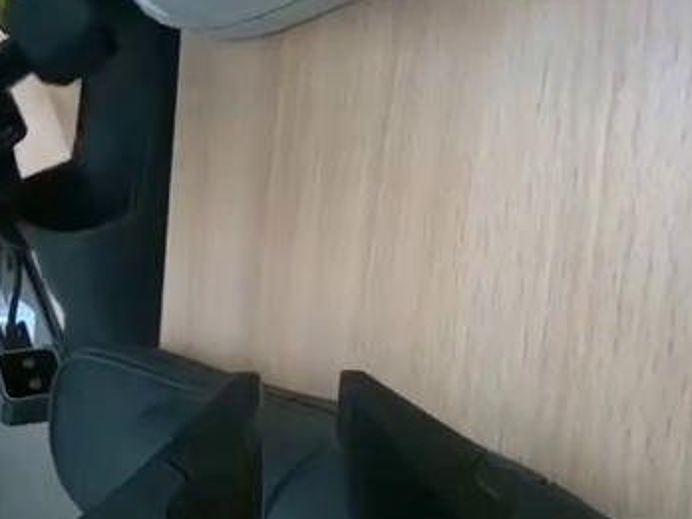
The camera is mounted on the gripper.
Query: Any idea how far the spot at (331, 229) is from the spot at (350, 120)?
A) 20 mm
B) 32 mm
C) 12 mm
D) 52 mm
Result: B)
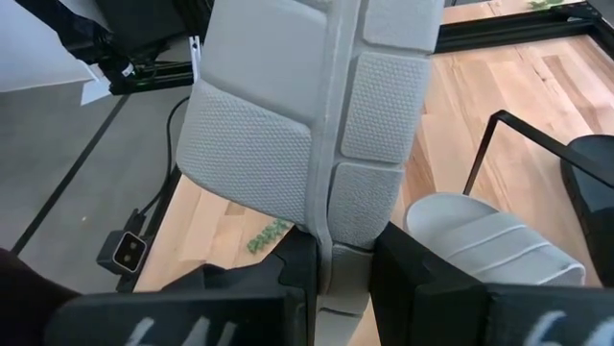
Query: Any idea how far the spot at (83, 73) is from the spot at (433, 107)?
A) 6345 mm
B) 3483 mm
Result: B)
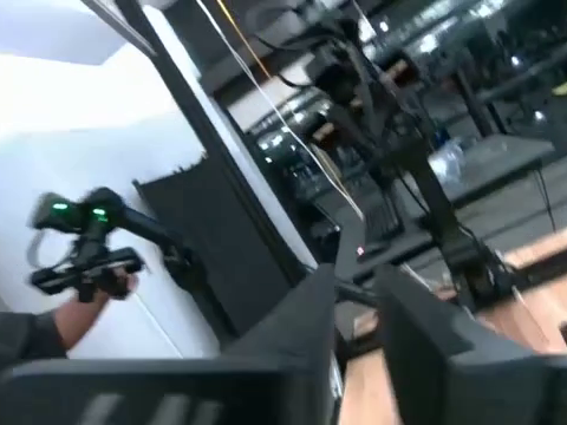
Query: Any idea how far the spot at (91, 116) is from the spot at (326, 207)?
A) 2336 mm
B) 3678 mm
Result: A)
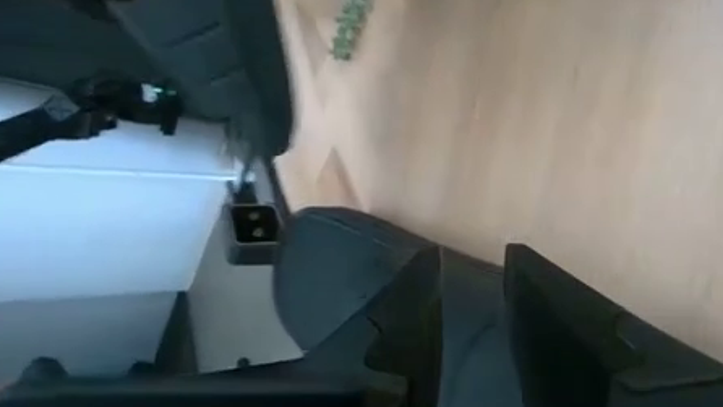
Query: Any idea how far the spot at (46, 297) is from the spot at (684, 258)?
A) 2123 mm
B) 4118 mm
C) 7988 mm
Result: B)
